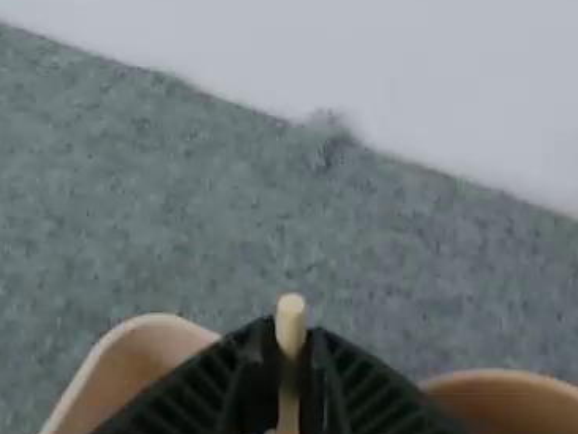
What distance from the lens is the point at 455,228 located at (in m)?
0.39

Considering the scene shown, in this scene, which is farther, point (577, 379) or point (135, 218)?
point (135, 218)

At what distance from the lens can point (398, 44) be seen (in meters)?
0.37

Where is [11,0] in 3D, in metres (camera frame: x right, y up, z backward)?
(-0.186, 0.146, -0.494)

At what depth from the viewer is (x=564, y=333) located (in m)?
0.35

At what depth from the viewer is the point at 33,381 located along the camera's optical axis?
34.1 centimetres

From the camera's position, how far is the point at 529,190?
0.40 metres

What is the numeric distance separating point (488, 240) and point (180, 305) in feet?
0.55

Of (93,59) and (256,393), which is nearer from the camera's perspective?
(256,393)

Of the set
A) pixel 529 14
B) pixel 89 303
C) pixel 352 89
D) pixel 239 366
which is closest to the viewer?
pixel 239 366

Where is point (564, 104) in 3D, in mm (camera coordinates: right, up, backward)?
(139, 57, -350)

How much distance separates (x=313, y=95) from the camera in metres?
0.43

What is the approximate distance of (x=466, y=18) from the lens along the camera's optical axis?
0.34 meters

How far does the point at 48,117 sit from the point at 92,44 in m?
0.07

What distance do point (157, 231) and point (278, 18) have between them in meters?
0.14

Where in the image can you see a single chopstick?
(291, 316)

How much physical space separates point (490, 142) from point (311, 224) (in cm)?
11.0

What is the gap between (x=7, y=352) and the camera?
1.146 feet
